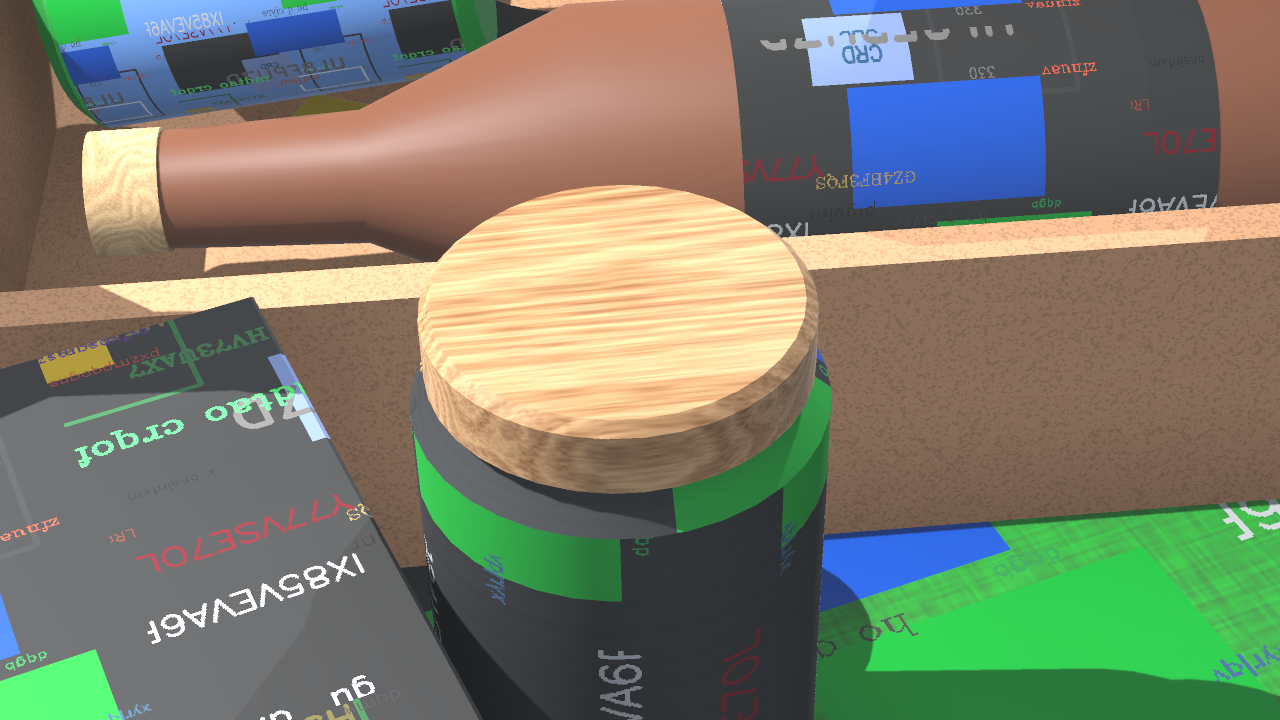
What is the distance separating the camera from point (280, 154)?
1.641 ft

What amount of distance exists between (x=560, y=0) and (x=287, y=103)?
94 millimetres

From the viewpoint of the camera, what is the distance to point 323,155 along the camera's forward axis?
0.500m

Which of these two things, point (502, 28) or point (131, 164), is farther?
point (502, 28)

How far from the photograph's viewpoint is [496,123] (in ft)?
1.603

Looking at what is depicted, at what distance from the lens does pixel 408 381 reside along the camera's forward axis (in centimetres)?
43.8

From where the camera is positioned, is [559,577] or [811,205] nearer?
[559,577]

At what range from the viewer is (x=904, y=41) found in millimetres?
491

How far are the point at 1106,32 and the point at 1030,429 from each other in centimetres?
9.8

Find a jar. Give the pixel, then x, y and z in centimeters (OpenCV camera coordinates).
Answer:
(624, 460), at (-0.2, 1.5, 31.8)

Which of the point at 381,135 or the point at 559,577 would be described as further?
the point at 381,135

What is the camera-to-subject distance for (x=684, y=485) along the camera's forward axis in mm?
327

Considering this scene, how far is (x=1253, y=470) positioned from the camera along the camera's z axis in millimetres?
478

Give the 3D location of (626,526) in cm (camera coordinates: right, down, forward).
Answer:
(-0.2, 2.5, 32.5)

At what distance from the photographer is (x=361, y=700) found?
12.86 inches

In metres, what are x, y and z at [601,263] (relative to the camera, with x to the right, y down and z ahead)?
(-0.006, -0.016, 0.345)

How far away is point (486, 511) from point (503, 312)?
3.1cm

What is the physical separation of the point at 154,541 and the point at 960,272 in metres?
0.172
